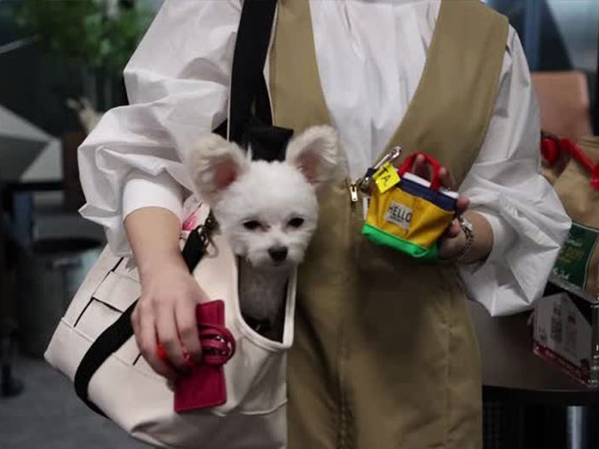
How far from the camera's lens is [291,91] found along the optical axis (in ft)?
3.08

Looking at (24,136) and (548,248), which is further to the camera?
(24,136)

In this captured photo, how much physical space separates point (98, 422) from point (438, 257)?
227 centimetres

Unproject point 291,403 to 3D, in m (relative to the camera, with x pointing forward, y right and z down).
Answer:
(1.00, -0.01, 0.19)

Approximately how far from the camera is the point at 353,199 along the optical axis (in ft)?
3.16

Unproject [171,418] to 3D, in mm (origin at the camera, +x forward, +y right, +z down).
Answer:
(828, -112, 170)

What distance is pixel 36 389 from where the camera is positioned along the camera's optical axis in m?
3.27

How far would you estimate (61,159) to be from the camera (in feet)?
16.1

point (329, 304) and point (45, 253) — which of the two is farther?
point (45, 253)

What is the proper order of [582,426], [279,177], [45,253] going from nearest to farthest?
[279,177] → [582,426] → [45,253]

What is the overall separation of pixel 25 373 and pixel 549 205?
2727mm

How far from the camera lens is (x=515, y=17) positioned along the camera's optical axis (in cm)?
482

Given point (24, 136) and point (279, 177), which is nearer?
point (279, 177)

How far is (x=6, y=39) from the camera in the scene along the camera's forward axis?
4.83m

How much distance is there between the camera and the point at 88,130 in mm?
4424

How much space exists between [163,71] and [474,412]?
0.51 meters

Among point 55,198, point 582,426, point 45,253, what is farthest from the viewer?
point 55,198

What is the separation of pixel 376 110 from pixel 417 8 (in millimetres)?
147

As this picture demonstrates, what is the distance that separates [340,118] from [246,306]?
0.70 feet

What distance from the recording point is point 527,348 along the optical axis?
1.49 m

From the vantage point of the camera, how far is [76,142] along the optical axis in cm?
404

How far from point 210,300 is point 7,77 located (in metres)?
4.44

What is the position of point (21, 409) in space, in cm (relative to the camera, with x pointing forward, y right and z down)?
(313, -92, 61)
